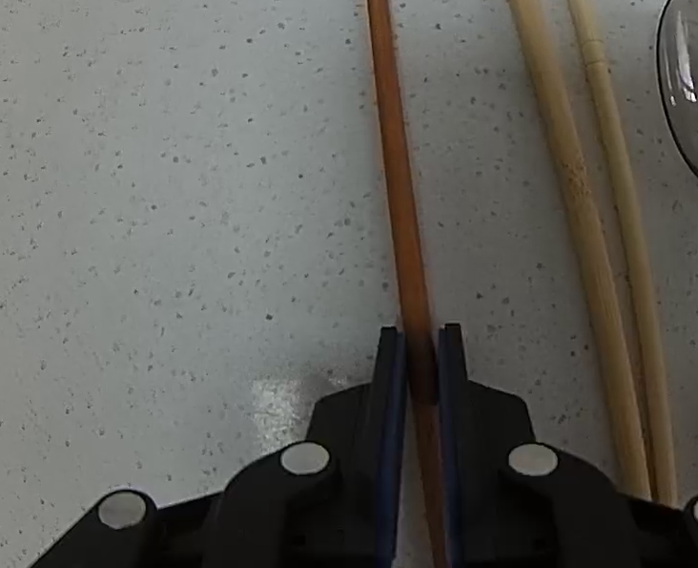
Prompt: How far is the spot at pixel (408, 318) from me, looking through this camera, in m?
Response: The spot at pixel (408, 318) sits about 0.130 metres away.

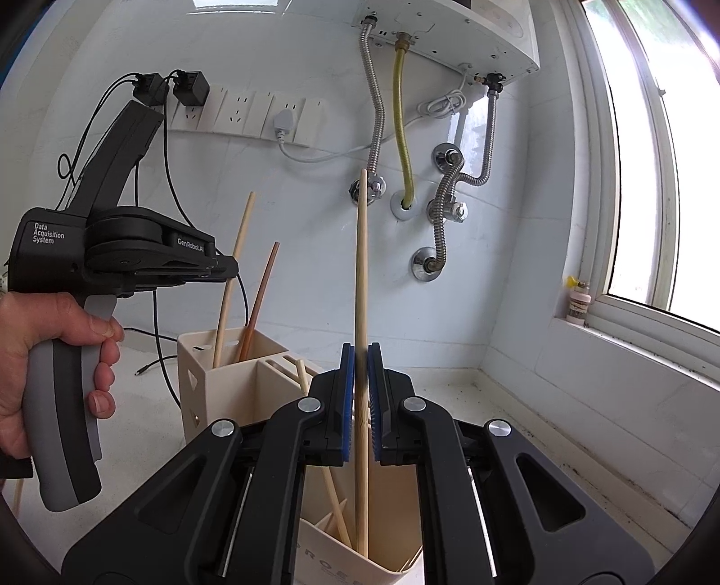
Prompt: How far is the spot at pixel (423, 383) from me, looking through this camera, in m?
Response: The spot at pixel (423, 383) sits about 0.545 metres away.

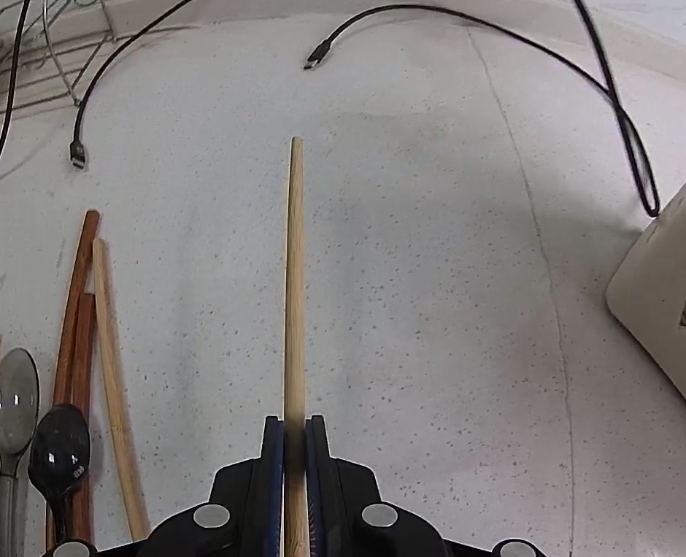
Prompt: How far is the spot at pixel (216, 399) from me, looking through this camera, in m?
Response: The spot at pixel (216, 399) sits about 0.175 metres away.

